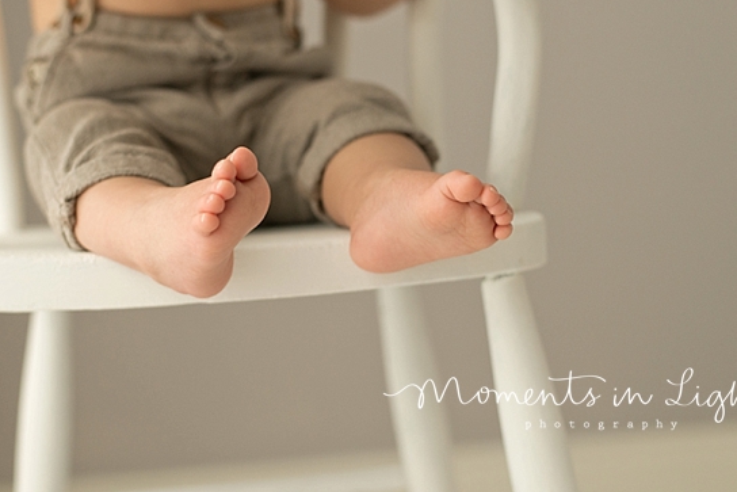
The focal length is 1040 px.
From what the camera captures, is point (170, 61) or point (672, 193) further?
point (672, 193)

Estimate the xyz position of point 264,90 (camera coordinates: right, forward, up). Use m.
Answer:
(-0.08, 0.78, 0.12)

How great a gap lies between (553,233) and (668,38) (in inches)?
10.8

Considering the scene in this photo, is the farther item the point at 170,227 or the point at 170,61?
the point at 170,61

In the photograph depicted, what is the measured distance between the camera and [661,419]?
1.30 m

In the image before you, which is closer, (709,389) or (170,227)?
(170,227)

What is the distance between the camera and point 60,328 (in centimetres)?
84

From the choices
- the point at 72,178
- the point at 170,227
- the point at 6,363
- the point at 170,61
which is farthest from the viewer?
the point at 6,363

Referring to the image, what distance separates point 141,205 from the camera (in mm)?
540

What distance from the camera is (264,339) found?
124 cm

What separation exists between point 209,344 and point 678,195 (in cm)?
60

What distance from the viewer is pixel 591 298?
127cm

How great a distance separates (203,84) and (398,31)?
0.50 meters

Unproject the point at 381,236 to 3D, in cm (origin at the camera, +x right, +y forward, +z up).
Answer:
(1, 53, 0)

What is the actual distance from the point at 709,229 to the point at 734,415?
9.4 inches

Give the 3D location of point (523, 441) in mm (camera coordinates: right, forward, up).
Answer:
(89, 598, -112)

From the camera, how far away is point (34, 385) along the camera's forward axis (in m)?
0.84

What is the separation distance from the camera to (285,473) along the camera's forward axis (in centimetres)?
125

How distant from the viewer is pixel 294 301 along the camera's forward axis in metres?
1.24

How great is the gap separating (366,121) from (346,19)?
320 millimetres

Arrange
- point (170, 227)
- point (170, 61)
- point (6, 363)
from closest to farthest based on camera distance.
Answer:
point (170, 227) < point (170, 61) < point (6, 363)

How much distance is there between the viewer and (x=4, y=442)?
3.91 ft

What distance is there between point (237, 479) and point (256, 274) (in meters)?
0.75
